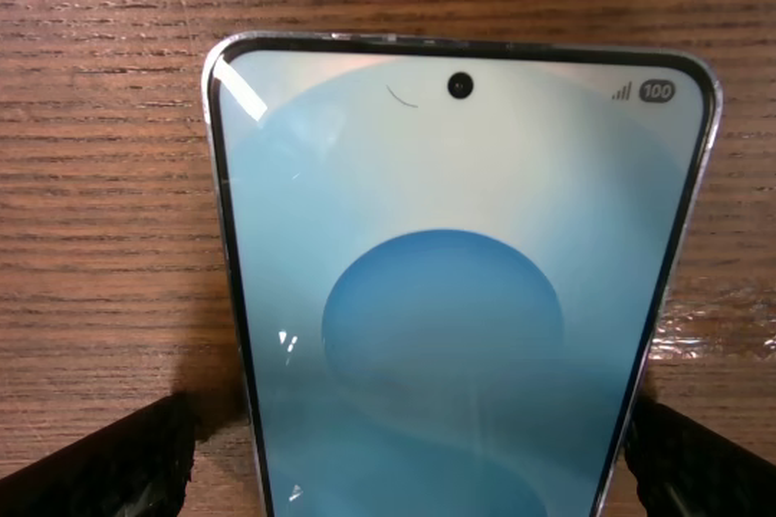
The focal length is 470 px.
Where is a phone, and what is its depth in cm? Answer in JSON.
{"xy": [457, 177], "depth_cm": 6.8}
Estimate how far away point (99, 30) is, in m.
0.068
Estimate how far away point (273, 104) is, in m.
0.065
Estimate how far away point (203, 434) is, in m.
0.100
